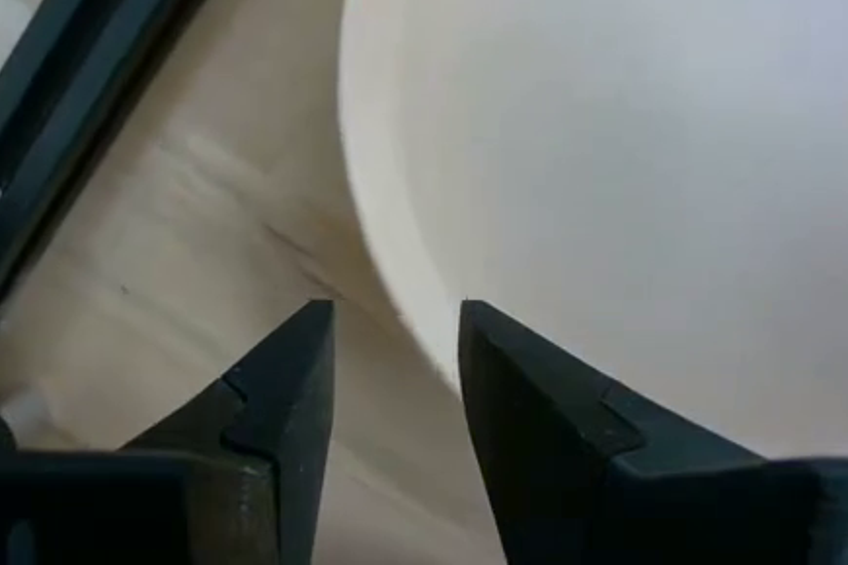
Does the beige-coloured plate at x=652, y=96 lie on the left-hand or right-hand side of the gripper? Right
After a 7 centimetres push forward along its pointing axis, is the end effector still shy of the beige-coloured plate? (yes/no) No
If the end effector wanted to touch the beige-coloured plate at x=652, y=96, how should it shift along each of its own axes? Right by 5.8 centimetres; up by 3.3 centimetres; forward by 4.6 centimetres
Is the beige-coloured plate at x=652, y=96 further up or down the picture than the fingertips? Up
